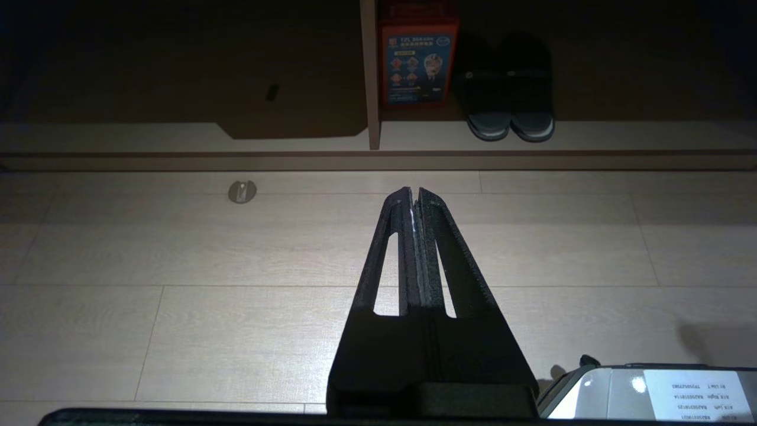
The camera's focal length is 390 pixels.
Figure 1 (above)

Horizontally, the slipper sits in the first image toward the right.
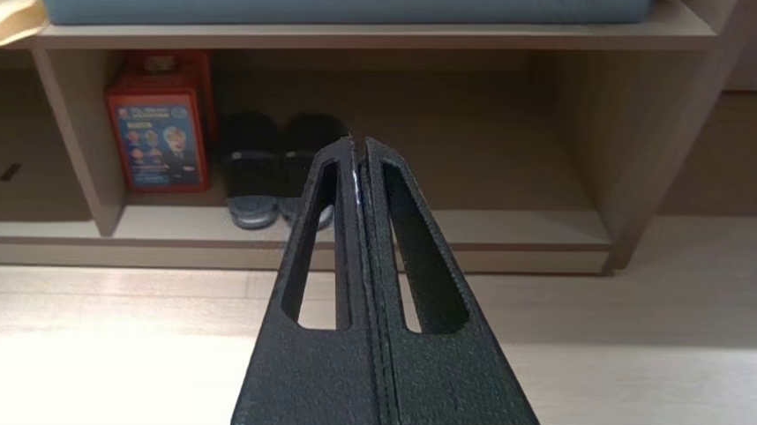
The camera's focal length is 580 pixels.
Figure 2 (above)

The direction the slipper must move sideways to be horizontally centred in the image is right.
